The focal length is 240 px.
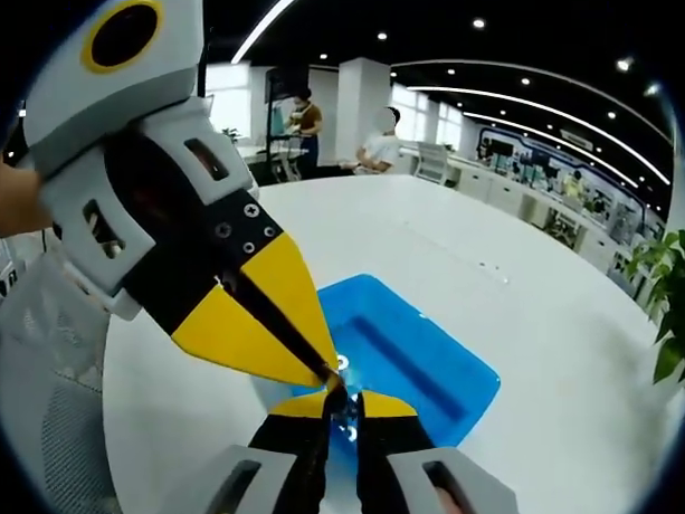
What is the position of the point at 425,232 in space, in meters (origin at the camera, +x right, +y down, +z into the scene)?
(0.177, -0.053, 0.483)

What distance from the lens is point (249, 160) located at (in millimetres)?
1745

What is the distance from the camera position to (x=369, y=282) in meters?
0.238

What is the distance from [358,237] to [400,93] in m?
4.835

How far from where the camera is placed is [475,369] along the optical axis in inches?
5.96

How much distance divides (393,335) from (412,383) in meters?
0.054

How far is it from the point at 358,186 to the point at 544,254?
2.089ft

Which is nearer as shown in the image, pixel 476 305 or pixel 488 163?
pixel 476 305

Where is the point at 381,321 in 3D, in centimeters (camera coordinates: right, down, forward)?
(4.1, 6.6, 23.6)

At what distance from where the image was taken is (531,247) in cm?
49.5

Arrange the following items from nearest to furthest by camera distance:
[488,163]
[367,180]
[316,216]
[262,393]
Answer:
1. [262,393]
2. [316,216]
3. [367,180]
4. [488,163]

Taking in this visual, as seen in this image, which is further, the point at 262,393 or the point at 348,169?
the point at 348,169

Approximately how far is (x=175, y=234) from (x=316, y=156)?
2305 mm

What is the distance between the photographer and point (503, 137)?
4.213 m

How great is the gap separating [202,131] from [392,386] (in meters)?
0.225

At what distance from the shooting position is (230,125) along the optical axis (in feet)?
9.688

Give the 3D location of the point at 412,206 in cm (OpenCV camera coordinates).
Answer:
(20.0, -14.7, 64.2)

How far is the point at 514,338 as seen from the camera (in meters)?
0.235

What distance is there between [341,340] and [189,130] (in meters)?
0.217

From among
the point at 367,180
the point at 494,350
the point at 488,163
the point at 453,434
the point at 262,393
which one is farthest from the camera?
the point at 488,163

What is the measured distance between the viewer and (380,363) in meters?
0.206

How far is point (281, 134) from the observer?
61.72 inches
